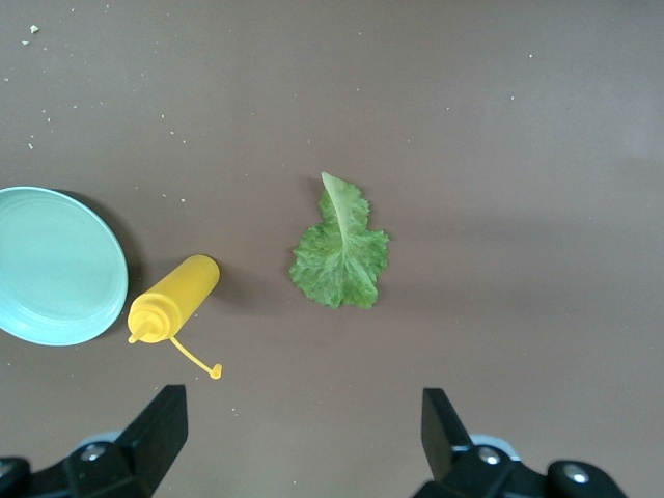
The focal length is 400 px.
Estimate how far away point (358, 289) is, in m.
0.49
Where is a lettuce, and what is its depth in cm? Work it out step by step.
Position in the image: (340, 254)
Edges: (324, 305), (364, 197)
Apparent size = sqrt((364 - 324)**2 + (305 - 197)**2) = 115 px
Physical size ~ 14.3 cm
Distance from the camera = focal length * physical size / apparent size = 400 * 14.3 / 115 = 49.7 cm
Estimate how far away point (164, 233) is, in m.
0.49
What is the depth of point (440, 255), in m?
0.49
